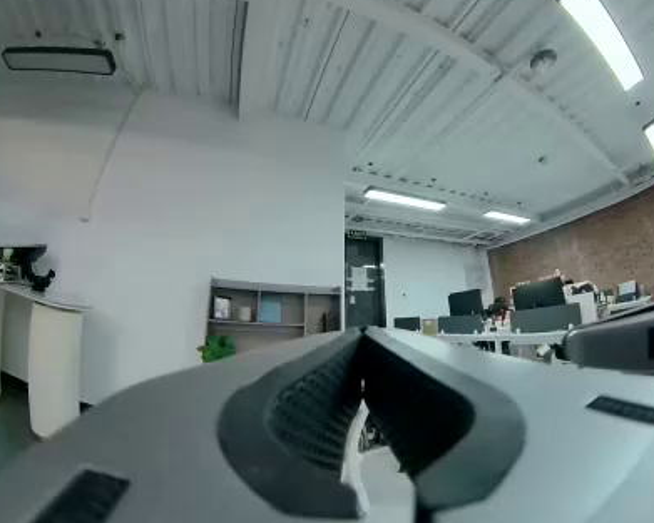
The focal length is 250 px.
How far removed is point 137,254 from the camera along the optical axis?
1.63m

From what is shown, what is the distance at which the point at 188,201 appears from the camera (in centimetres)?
179.6

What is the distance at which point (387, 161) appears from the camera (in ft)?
9.66

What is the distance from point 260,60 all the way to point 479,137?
7.918 feet

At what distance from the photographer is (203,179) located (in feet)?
6.09

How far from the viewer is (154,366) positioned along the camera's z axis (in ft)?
5.05

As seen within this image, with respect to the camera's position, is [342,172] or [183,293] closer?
[183,293]

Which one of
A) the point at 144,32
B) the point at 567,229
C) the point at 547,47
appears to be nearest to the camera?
the point at 547,47

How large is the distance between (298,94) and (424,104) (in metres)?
1.21

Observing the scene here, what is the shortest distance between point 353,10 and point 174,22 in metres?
1.39

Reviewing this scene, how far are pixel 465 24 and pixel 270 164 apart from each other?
6.314ft

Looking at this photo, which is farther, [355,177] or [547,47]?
[355,177]

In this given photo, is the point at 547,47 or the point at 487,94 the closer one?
the point at 547,47

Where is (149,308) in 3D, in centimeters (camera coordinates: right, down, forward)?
(-120.4, 36.1, 159.9)

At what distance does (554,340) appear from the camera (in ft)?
6.08

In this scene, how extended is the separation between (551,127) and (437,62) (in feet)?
5.68

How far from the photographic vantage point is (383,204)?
13.215ft

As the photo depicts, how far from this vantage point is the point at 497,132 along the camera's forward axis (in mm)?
2171

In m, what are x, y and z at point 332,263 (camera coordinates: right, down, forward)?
(0.039, 0.015, 2.040)

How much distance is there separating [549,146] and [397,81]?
7.421 feet

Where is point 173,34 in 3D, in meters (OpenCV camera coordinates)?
(-1.282, -1.671, 1.318)

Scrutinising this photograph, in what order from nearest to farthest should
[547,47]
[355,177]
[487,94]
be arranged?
[547,47], [487,94], [355,177]

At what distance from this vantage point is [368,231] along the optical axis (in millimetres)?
4808
